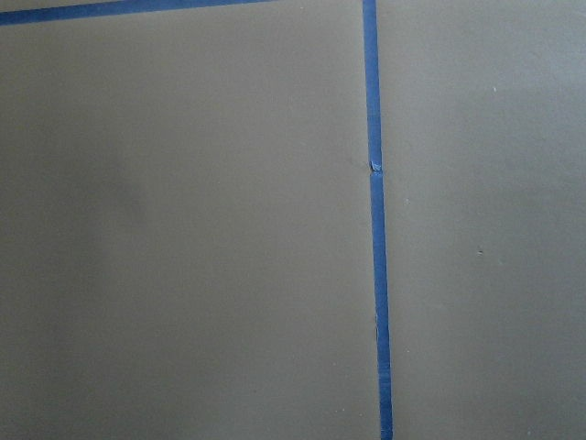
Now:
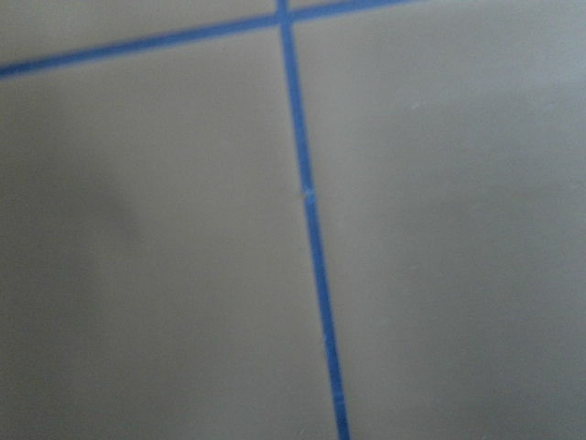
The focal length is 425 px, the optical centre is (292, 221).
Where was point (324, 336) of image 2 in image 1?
[377, 315]
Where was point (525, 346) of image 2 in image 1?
[580, 342]
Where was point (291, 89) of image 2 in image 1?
[369, 59]
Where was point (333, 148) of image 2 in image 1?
[406, 124]
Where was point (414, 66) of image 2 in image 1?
[498, 45]
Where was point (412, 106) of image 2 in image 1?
[492, 87]
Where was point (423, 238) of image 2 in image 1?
[489, 224]
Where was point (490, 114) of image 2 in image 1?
[571, 101]
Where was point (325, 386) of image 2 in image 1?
[373, 365]
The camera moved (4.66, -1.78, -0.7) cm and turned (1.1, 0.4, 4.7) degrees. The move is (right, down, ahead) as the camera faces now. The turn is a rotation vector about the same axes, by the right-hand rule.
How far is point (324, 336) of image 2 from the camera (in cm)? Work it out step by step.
Same point in image 1: (377, 315)
Lens distortion: small
Corrected for the turn = (377, 315) rotated by (-1.1, -0.4, -4.7) degrees = (382, 316)
Disparity in x = 382 - 324 = 58 px
Pixels from centre = 382 - 292 = 90 px
Depth = (focal length × move right - pixels from centre × move ahead) / disparity = (425 × 4.66 - 90 × (-0.7)) / 58 = (1980.5 - (-63)) / 58 = 2043.5 / 58 = 35.2 cm
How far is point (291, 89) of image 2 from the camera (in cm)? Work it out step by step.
Same point in image 1: (369, 59)
Lens distortion: small
Corrected for the turn = (369, 59) rotated by (-1.1, -0.4, -4.7) degrees = (352, 63)
Disparity in x = 352 - 291 = 61 px
Pixels from centre = 352 - 292 = 60 px
Depth = (focal length × move right - pixels from centre × move ahead) / disparity = (425 × 4.66 - 60 × (-0.7)) / 61 = (1980.5 - (-42)) / 61 = 2022.5 / 61 = 33.2 cm
